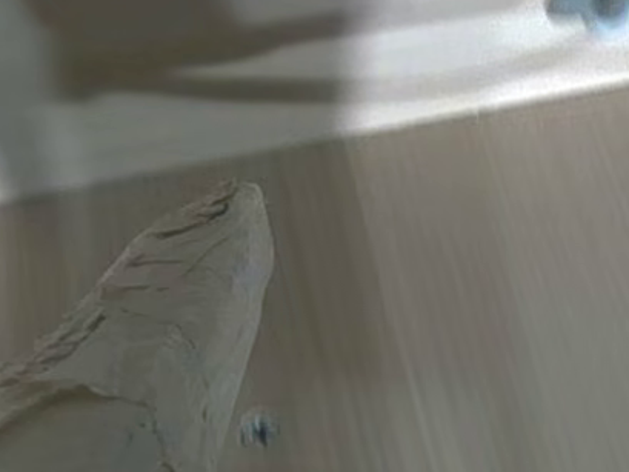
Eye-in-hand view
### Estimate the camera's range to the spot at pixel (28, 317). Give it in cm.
approx. 22.7 centimeters

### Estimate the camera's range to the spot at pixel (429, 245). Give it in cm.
approx. 22.0 centimeters

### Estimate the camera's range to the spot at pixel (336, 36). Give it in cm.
approx. 20.9 centimeters

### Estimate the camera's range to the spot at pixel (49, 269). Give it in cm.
approx. 23.0 centimeters

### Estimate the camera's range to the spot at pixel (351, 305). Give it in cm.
approx. 21.7 centimeters

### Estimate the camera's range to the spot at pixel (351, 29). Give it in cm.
approx. 20.8 centimeters

